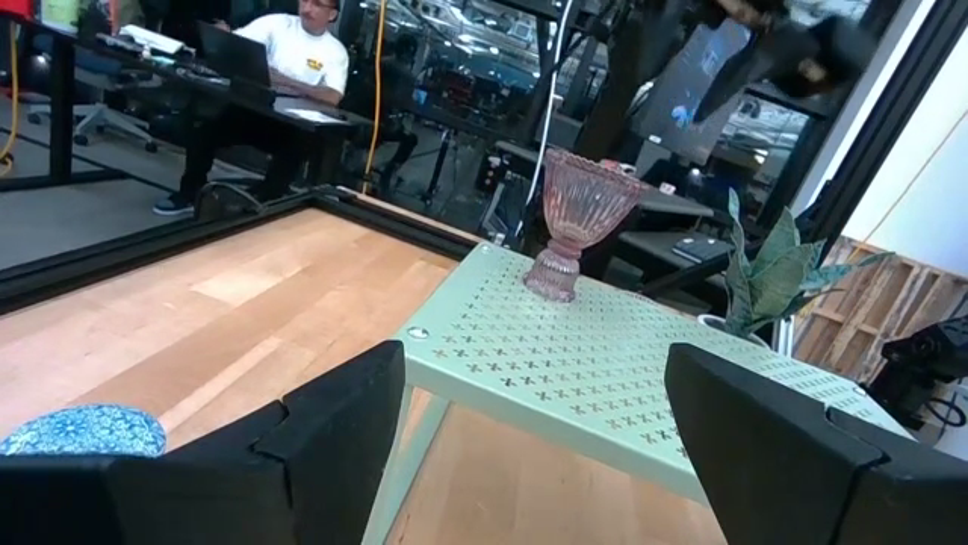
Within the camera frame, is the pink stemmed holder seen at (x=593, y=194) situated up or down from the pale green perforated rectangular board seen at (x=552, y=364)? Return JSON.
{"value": "up"}

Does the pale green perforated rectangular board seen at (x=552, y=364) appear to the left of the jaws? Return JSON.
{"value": false}

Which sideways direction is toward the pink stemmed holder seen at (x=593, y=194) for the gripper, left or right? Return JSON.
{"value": "right"}

